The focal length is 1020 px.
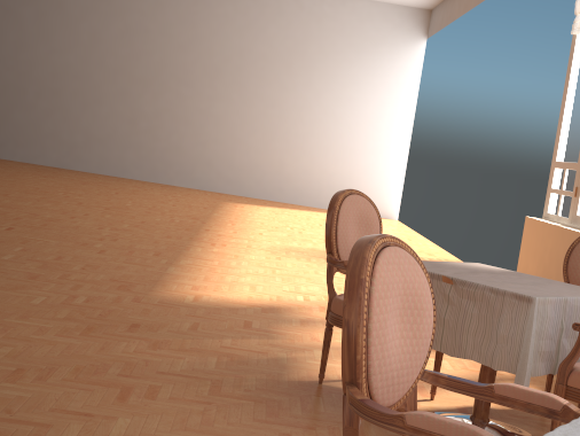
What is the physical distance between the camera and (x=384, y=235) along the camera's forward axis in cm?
229

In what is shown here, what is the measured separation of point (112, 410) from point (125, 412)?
49 millimetres

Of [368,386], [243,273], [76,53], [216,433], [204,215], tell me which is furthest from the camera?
[76,53]

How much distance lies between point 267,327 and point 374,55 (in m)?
13.5

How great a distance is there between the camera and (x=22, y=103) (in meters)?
18.9

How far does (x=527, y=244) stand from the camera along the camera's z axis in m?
8.68

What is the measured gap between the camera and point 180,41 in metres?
18.9

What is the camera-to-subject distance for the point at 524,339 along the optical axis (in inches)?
150

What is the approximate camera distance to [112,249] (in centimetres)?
857

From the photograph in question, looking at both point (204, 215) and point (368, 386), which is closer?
point (368, 386)

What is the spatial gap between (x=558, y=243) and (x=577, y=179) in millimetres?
611

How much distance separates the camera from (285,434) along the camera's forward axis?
155 inches

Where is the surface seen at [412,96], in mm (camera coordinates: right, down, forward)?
(2298, -2276, 18993)

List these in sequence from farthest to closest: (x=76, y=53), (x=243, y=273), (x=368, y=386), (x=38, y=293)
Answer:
(x=76, y=53) > (x=243, y=273) > (x=38, y=293) > (x=368, y=386)

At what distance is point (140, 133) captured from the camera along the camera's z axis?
1897cm

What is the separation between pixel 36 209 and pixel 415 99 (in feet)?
32.2

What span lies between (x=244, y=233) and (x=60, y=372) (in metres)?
7.49

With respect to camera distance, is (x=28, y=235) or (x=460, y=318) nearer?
(x=460, y=318)

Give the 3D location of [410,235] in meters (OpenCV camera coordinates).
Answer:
(1.87, 0.27, 15.65)

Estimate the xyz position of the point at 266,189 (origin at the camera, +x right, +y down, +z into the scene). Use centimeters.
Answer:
(-44, -53, 1908)

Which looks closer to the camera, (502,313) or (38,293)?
(502,313)

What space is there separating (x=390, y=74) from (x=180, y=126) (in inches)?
159

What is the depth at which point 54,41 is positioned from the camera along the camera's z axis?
18814mm
